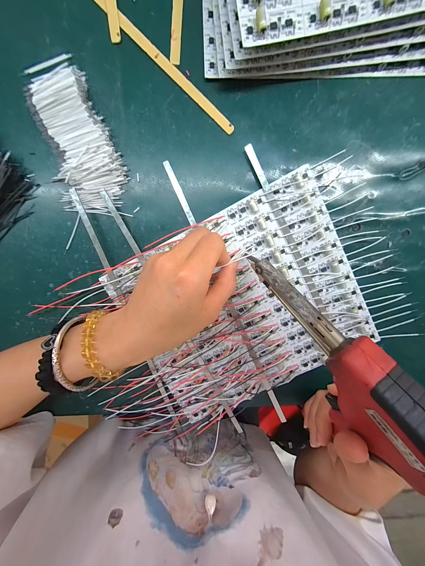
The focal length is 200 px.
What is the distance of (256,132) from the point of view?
0.603ft

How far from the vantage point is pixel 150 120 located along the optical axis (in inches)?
7.22

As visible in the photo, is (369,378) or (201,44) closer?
(369,378)

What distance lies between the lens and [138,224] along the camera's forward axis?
19.8cm

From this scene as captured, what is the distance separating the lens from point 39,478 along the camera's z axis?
18.6 cm

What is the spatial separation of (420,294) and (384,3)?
0.24m

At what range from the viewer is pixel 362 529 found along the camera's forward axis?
23.1 cm

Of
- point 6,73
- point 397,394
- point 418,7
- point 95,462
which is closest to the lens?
point 397,394

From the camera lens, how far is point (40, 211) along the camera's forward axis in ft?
0.65

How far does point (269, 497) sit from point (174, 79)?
0.41m

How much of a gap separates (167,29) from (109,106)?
80 mm

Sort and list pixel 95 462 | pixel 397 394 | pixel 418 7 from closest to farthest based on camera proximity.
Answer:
pixel 397 394 < pixel 418 7 < pixel 95 462

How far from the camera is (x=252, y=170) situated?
18.7 centimetres

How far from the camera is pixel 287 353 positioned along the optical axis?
0.22 m

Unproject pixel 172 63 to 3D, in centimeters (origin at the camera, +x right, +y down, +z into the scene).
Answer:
(-3.5, -19.4, 17.4)

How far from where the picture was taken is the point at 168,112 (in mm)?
181

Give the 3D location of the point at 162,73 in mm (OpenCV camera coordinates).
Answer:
(-45, -187, 175)

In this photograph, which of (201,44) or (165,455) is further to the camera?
(165,455)

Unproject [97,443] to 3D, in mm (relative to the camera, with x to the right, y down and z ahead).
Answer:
(-143, 199, 245)

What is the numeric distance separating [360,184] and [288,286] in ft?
0.43

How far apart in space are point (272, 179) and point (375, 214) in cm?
11.1

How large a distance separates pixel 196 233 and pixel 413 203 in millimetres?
221

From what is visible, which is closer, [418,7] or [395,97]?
[418,7]
